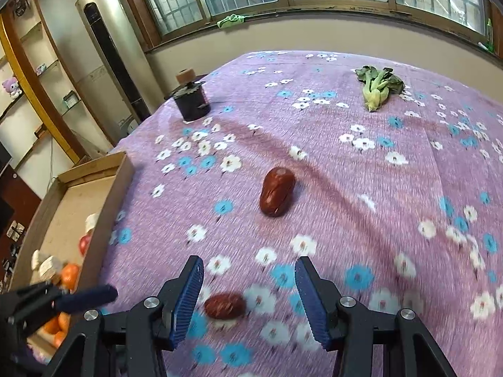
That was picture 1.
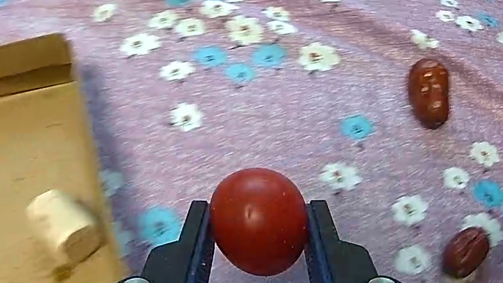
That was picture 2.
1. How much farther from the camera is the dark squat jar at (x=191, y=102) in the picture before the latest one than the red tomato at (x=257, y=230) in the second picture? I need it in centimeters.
23.6 cm
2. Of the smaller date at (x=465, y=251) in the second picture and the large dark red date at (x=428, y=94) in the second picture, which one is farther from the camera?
the large dark red date
